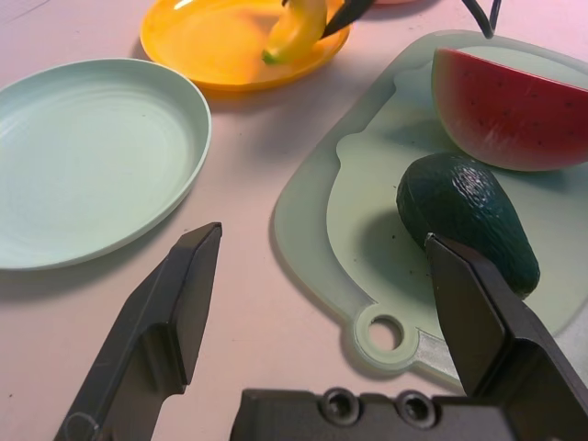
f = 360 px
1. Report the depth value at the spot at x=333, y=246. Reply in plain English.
The spot at x=333, y=246 lies at roughly 21.6 cm from the camera.
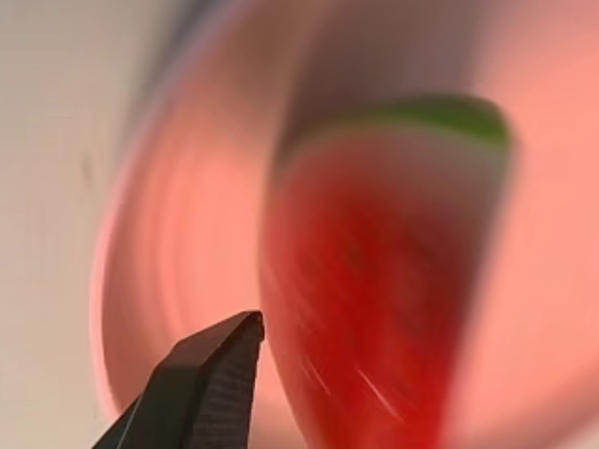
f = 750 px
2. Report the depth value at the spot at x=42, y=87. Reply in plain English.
The spot at x=42, y=87 lies at roughly 13.2 cm from the camera.
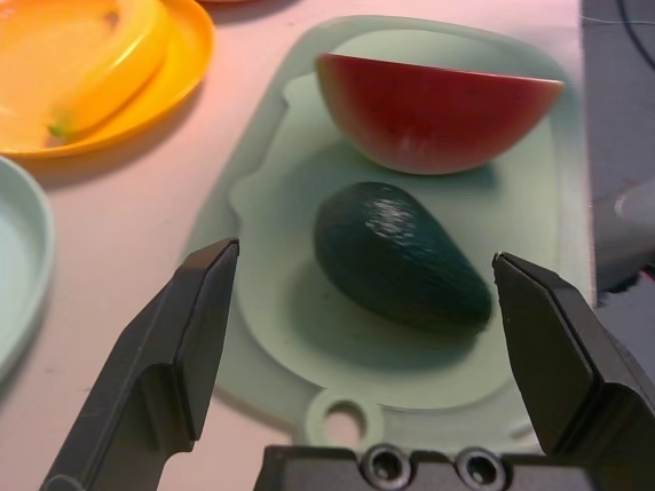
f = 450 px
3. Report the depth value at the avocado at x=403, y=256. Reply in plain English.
The avocado at x=403, y=256 lies at roughly 17.0 cm from the camera.
